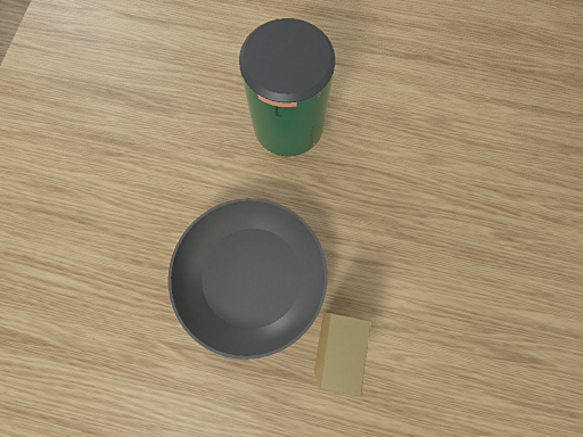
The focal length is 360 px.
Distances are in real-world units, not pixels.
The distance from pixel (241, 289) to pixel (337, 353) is 11.4 centimetres.
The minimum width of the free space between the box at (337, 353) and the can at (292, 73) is 15.7 centimetres.
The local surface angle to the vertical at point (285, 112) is 0 deg.
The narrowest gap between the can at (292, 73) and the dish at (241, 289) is 5.6 centimetres.
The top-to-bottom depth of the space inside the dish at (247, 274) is 2.9 centimetres.
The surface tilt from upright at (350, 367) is 90 deg.
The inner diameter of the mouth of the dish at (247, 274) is 13.3 centimetres.
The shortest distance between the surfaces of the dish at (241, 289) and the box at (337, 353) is 0.6 centimetres.
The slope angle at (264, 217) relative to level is 47 deg.
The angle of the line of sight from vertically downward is 13 deg.
